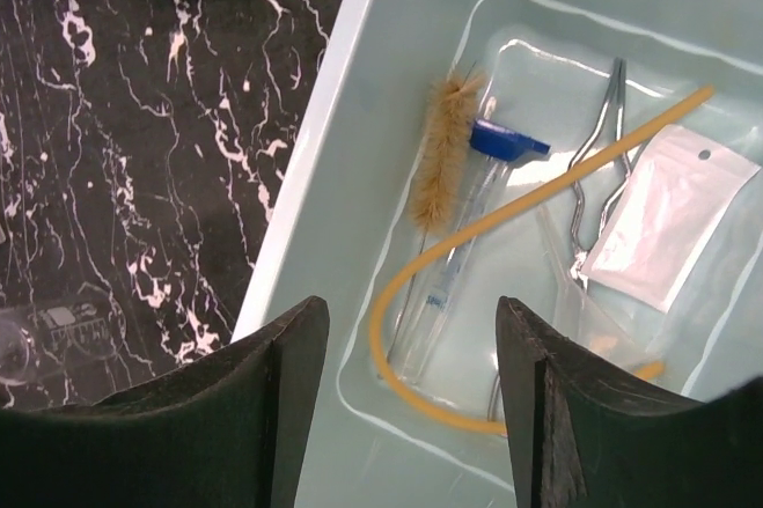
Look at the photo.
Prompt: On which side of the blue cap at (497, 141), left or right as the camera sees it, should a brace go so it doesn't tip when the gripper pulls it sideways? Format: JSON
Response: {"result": "left"}

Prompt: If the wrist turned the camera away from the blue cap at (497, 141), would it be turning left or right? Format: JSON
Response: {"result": "left"}

